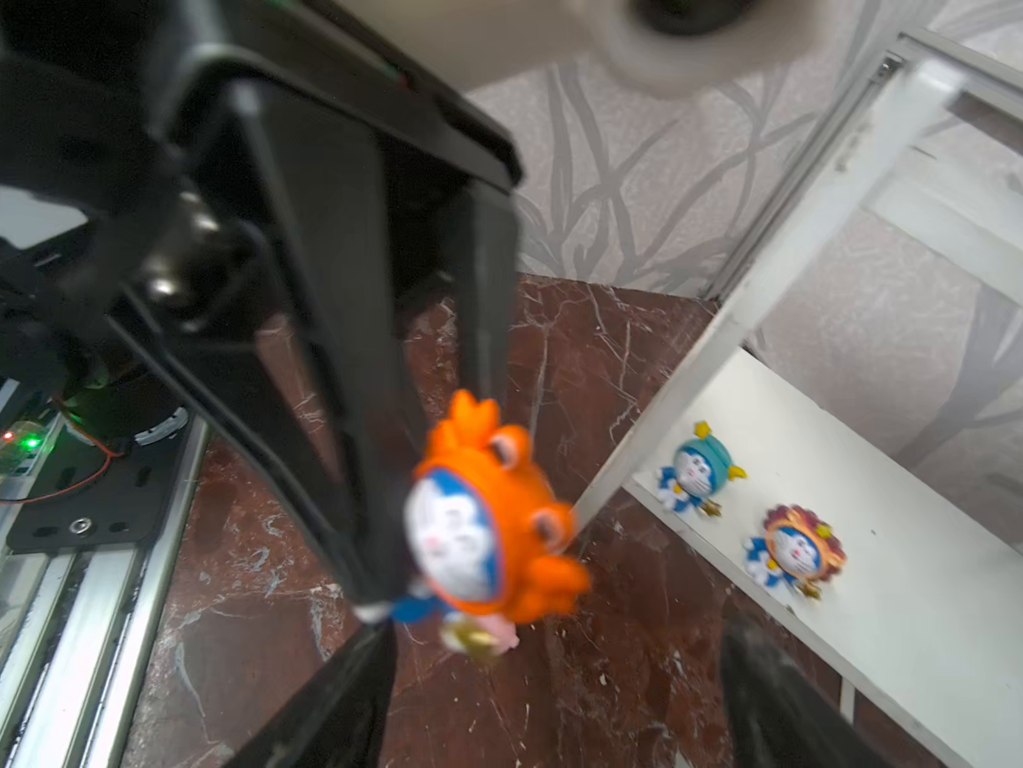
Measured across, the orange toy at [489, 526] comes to 1.1 in.
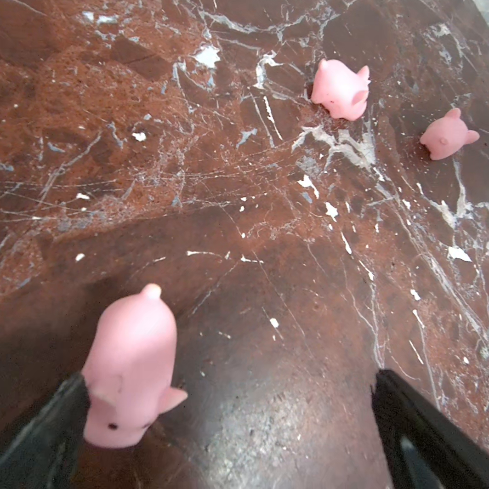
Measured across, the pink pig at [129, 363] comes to 1.2 in.
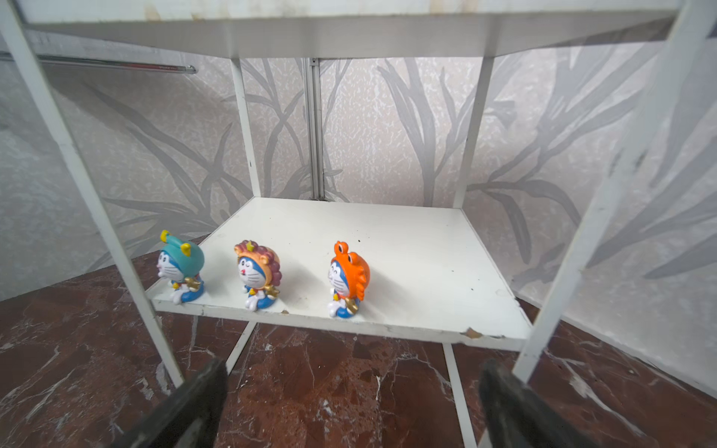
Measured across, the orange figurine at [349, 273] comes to 1.0 in.
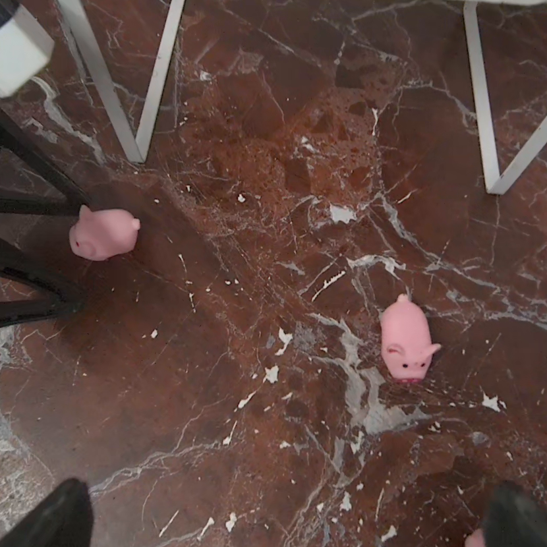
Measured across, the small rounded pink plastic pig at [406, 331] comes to 1.3 in.
